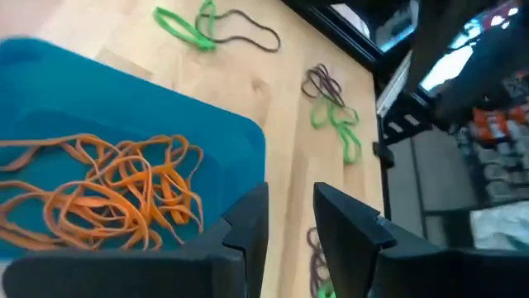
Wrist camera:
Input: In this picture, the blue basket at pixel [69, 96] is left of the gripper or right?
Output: left
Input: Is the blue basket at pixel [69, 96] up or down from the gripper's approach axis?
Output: Up.
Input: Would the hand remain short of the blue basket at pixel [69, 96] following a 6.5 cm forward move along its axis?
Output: Yes.
